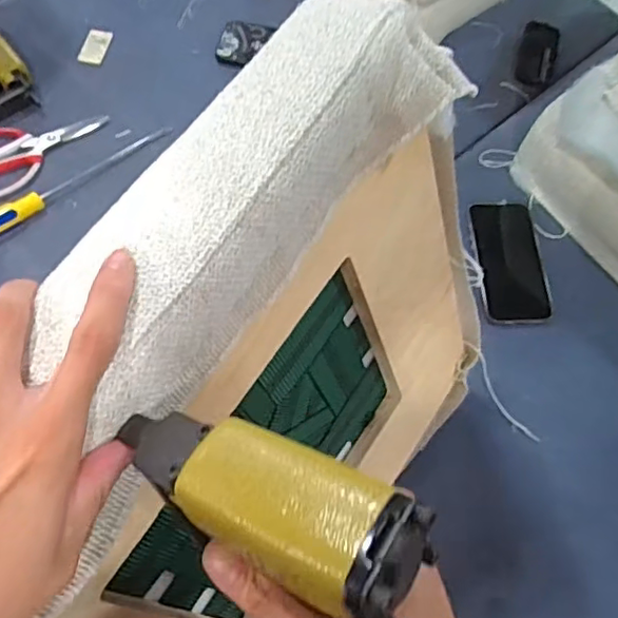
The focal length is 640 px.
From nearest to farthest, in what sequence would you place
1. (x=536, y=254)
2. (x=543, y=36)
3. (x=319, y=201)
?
(x=319, y=201) < (x=536, y=254) < (x=543, y=36)

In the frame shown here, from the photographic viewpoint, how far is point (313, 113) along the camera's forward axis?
1.051 feet

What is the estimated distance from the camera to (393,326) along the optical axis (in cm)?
49.3

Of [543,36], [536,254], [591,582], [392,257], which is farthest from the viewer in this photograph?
[543,36]

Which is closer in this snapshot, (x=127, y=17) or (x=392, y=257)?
(x=392, y=257)

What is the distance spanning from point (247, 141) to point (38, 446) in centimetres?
17.0

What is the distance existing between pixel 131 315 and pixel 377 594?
0.154 m

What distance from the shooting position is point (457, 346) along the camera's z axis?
0.632 metres

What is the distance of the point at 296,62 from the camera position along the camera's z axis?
335mm

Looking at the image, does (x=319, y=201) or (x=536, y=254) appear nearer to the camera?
(x=319, y=201)

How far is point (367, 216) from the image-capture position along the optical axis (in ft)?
1.308

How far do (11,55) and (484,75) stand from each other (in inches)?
26.16

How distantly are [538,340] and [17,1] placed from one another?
2.934 ft

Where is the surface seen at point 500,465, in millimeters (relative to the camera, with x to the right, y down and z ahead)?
(200, 164, 669)

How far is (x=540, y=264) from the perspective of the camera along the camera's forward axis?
0.771 m

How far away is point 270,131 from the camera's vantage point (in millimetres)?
317

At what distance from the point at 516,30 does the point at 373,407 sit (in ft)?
2.277

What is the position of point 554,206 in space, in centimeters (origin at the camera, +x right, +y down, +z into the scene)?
(30.8, -12.9, 80.5)

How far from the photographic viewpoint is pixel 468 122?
35.26 inches

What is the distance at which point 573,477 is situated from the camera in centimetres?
66.4

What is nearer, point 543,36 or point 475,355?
point 475,355

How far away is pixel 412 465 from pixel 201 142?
448mm

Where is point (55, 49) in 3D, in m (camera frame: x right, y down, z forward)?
(-0.366, -0.375, 0.923)
